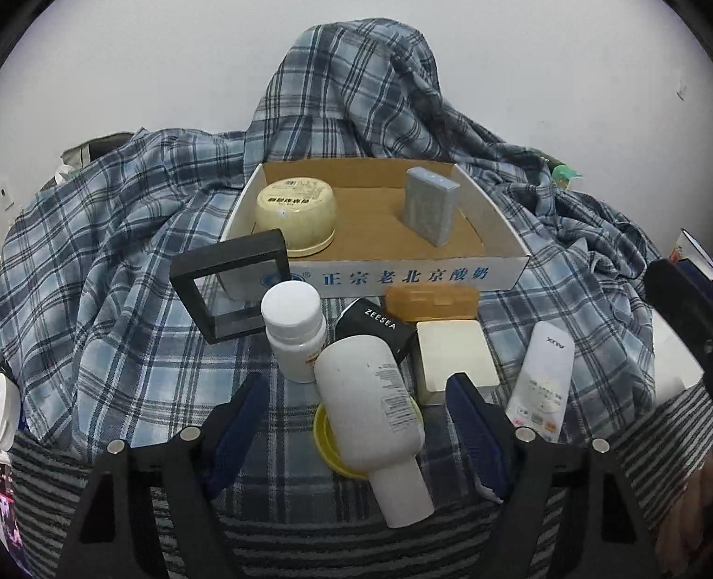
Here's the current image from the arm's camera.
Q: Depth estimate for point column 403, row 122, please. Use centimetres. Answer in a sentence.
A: The camera sees point column 403, row 122 at a depth of 31.3 cm.
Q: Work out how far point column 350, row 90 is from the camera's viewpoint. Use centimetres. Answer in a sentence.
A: The image puts point column 350, row 90 at a depth of 27.0 cm.
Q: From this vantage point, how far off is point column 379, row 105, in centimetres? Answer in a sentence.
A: The range from the camera to point column 379, row 105 is 28.9 cm.
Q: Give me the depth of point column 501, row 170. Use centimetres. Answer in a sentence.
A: The distance from the camera to point column 501, row 170 is 33.7 cm.
